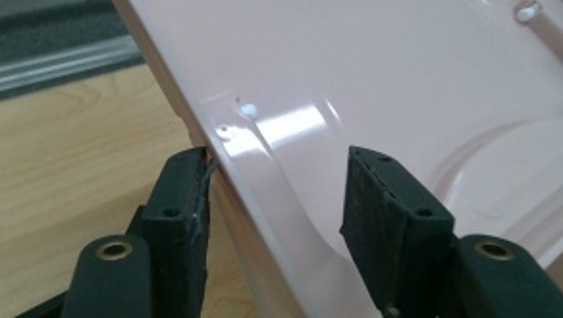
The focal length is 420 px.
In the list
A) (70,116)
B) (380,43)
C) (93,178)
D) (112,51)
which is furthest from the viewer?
(112,51)

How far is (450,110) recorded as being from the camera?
0.654 feet

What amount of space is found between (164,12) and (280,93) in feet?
0.203

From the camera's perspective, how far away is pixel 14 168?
0.728ft

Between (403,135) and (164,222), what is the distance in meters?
0.138

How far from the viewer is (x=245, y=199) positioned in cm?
9.8

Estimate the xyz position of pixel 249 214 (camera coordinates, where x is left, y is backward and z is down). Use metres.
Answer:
(0.008, -0.098, 0.013)

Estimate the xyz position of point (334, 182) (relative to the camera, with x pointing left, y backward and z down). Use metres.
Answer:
(-0.020, -0.166, 0.009)

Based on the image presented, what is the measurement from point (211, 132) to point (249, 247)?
0.031 meters

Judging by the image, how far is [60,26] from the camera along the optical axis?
3.663ft

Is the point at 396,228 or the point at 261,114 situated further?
the point at 261,114

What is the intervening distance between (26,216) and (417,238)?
0.680 ft

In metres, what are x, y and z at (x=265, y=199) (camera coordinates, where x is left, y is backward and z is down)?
(0.006, -0.135, 0.013)

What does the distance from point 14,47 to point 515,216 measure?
47.84 inches

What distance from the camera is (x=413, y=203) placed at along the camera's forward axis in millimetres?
78

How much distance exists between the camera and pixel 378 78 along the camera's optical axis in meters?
0.197

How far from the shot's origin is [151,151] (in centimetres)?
25.3

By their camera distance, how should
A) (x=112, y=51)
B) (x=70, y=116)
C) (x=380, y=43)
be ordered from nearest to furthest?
(x=380, y=43), (x=70, y=116), (x=112, y=51)

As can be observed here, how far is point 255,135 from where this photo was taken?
159mm

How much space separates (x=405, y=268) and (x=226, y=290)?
6.05 inches

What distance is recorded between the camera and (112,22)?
46.49 inches

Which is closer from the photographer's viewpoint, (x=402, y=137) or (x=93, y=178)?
(x=402, y=137)

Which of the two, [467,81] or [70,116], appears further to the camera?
[70,116]
